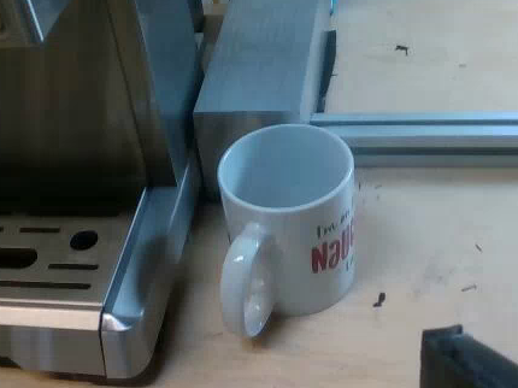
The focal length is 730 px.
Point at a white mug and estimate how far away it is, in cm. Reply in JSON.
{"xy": [289, 225], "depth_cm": 42.1}
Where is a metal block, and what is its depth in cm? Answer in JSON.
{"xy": [265, 45], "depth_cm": 57.0}
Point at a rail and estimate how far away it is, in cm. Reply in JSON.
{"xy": [446, 129], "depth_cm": 54.1}
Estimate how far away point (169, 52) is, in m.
0.500
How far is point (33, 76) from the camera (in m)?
0.476
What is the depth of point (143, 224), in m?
0.486
